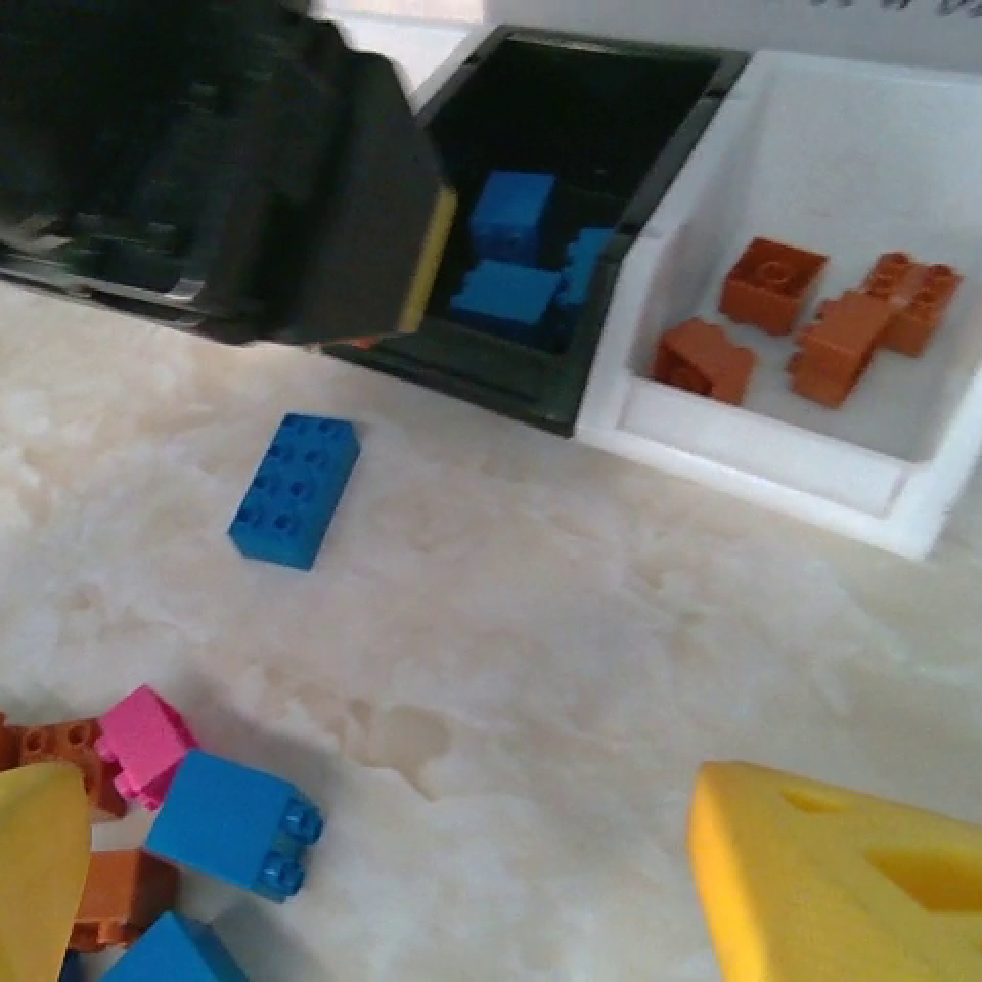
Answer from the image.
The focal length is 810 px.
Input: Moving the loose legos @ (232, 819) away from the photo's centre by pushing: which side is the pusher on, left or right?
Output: Right
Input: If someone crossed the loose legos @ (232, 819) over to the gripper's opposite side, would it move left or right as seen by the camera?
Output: Right
